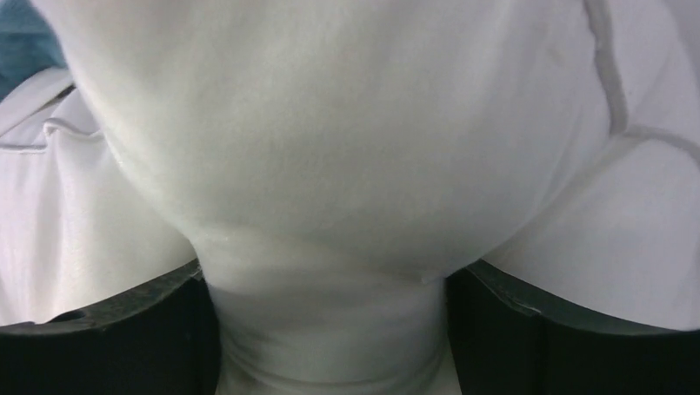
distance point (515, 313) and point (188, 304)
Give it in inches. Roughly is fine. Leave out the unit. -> 3
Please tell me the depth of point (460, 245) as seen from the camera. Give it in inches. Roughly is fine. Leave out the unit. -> 4
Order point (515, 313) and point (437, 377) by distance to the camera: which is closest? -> point (515, 313)
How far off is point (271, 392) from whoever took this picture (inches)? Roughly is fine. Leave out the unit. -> 4
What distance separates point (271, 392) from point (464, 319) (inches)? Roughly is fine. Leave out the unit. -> 2
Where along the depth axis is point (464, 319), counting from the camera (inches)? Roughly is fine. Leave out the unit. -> 4
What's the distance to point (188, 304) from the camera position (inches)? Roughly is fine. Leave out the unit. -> 4
